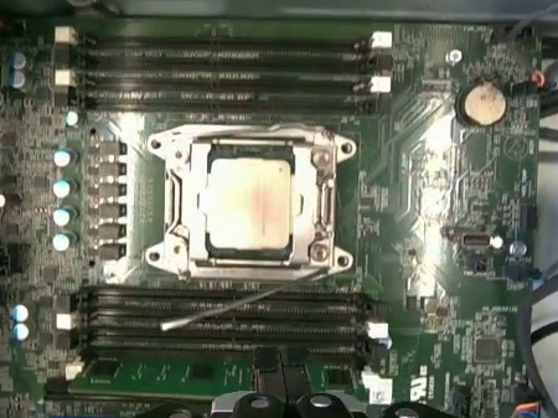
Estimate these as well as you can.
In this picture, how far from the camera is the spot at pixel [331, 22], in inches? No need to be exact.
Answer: about 9 inches
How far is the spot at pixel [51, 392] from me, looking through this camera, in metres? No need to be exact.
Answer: about 0.24 metres
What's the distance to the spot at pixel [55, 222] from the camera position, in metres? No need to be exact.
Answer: about 0.24 metres
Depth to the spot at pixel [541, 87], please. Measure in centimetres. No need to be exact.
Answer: about 23 centimetres
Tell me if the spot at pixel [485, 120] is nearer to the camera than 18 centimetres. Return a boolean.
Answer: false
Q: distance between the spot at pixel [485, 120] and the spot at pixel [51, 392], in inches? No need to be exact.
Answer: about 10 inches
